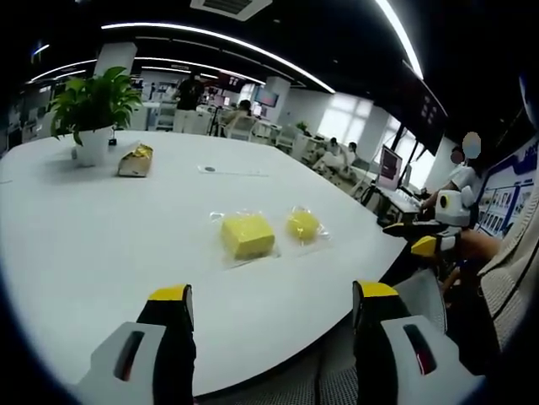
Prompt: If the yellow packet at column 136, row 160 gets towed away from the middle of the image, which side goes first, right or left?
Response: Left.

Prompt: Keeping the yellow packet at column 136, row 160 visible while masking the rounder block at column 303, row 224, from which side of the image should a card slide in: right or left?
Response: Right.

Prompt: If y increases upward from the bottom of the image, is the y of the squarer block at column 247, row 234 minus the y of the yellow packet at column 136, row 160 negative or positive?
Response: Negative.

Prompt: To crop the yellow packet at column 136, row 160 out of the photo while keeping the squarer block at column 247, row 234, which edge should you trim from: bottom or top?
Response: Top.

